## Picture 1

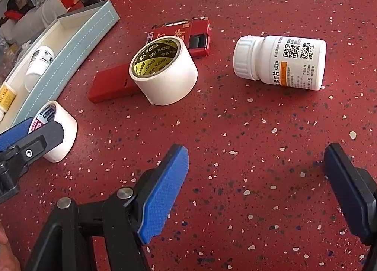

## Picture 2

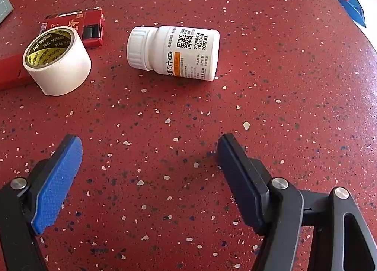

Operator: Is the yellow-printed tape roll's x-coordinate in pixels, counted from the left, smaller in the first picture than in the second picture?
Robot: no
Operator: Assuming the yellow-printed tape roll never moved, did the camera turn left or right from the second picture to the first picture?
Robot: left
